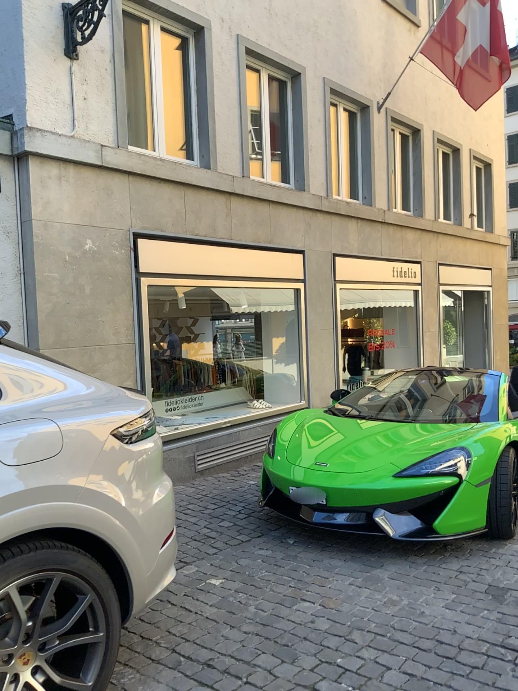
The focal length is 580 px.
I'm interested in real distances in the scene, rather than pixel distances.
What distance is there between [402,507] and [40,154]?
3.74 metres

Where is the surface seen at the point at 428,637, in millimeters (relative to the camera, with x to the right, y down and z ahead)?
(777, 1357, 2613)

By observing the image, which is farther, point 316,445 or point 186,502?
point 186,502

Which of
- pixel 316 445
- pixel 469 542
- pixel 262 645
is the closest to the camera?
pixel 262 645

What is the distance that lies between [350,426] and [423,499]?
945 mm

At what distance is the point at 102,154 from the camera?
474cm

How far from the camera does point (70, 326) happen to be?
4703mm

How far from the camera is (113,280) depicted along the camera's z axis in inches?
195

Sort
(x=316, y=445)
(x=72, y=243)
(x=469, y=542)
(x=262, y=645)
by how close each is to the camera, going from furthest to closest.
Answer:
(x=72, y=243) → (x=316, y=445) → (x=469, y=542) → (x=262, y=645)

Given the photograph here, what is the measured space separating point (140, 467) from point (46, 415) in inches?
18.1

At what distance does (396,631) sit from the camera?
8.79 ft

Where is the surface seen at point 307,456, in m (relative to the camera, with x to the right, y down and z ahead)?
(0.36, 0.85, 4.14)

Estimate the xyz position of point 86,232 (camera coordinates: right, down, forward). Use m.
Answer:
(-1.42, -0.88, 4.78)

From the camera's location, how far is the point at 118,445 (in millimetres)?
2301

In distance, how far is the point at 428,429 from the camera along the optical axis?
4.25 metres

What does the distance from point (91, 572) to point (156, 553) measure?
1.37 feet

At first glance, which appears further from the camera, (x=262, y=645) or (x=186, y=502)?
(x=186, y=502)

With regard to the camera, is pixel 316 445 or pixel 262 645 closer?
pixel 262 645

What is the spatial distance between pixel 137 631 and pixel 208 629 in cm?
33

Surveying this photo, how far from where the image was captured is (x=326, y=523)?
4250 mm

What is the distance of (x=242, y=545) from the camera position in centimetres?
392

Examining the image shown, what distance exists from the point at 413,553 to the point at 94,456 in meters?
2.42

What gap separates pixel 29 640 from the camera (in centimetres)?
193
